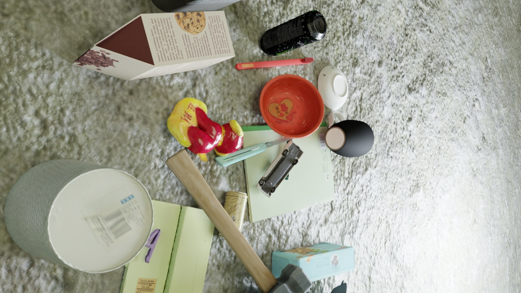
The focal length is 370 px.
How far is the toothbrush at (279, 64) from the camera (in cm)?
75.4
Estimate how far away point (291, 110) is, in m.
0.707
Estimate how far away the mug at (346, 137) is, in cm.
83.4
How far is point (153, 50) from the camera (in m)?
0.505
